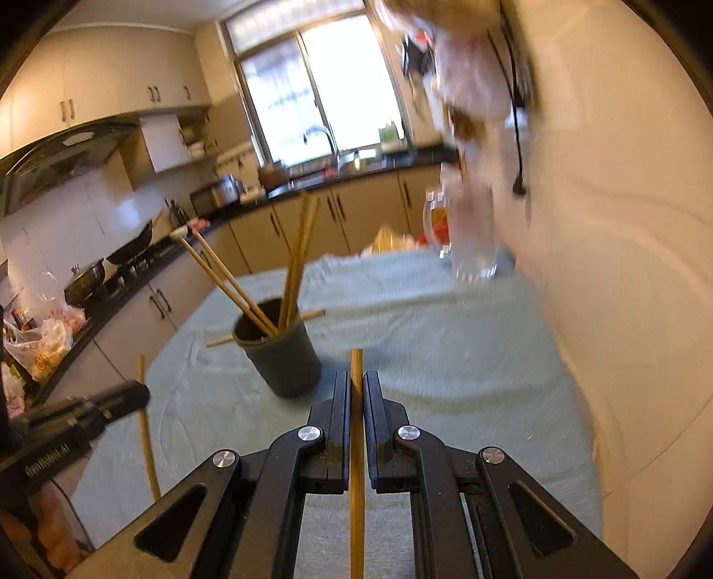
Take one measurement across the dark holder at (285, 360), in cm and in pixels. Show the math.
Actual size: about 7.0 cm
Edges: (252, 362), (309, 338)
Apparent size = sqrt((309 - 252)^2 + (362 - 338)^2) = 62 px
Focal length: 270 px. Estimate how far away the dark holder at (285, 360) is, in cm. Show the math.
Depth = focal length * actual size / apparent size = 270 * 7.0 / 62 = 30.5 cm
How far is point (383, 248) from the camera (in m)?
0.83
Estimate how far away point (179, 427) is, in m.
0.31
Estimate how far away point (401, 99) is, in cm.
142.3
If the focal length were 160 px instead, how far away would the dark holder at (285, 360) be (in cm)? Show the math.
Depth = focal length * actual size / apparent size = 160 * 7.0 / 62 = 18.1 cm
